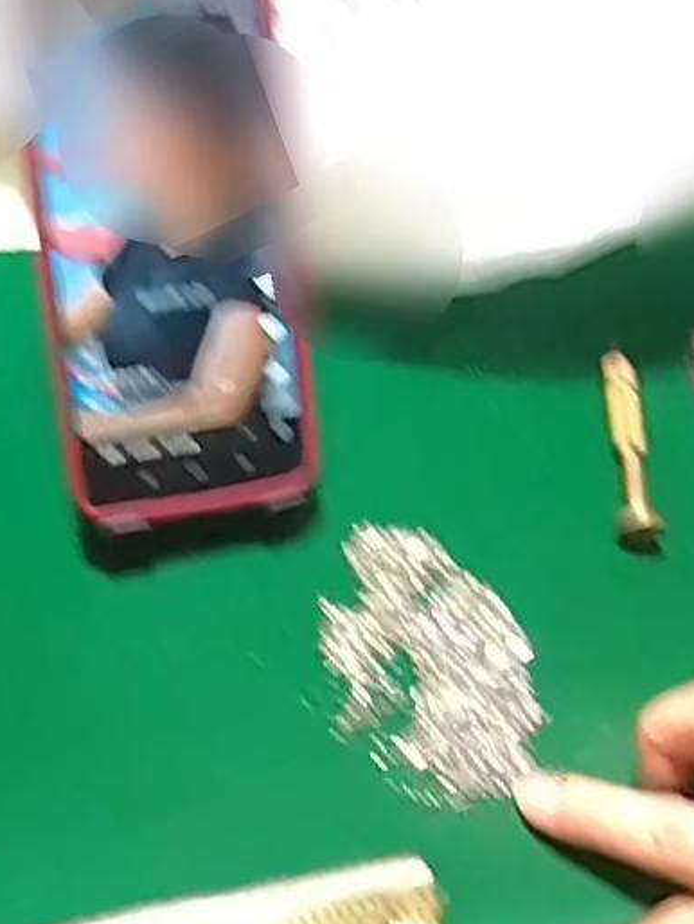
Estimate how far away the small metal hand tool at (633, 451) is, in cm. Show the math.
Edges: (620, 350), (642, 554)
Actual size across the view ~ 7.3 cm
Size in the image = sqrt((642 - 620)**2 + (554 - 350)**2) = 205 px
Focal length ~ 1000 px
Distance from the camera = focal length * actual size / size in the image = 1000 * 7.3 / 205 = 35.6 cm
